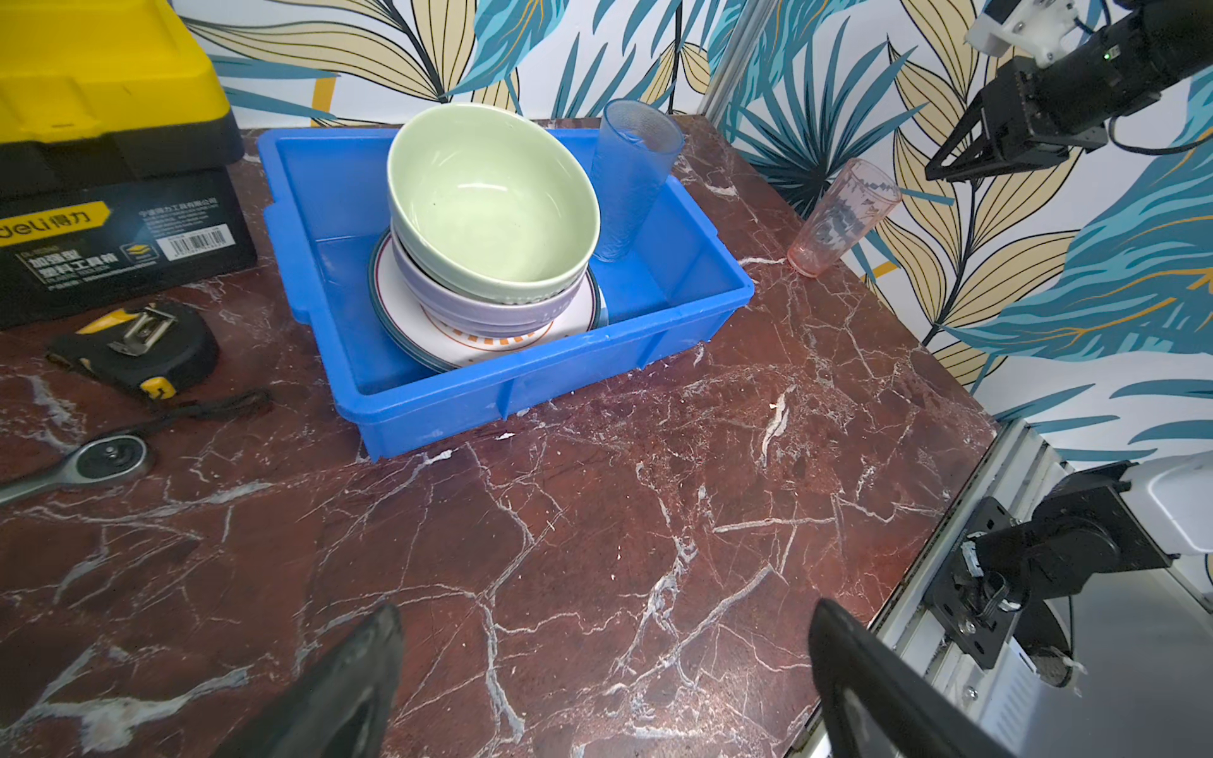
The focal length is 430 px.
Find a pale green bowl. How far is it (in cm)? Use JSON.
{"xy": [494, 203], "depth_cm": 37.5}
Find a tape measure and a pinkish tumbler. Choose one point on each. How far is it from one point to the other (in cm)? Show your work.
Tape measure: at (149, 351), depth: about 27.8 cm
Pinkish tumbler: at (861, 196), depth: about 55.0 cm
Difference across the image: about 66.3 cm
Depth difference = 55.0 - 27.8 = 27.2 cm
Total distance = sqrt(difference across the image^2 + depth difference^2) = sqrt(66.3^2 + 27.2^2) = 71.7 cm
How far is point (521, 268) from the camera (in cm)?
36.9
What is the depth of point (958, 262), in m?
0.640
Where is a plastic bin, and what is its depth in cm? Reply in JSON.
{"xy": [676, 288], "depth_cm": 49.1}
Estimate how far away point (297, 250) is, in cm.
27.4
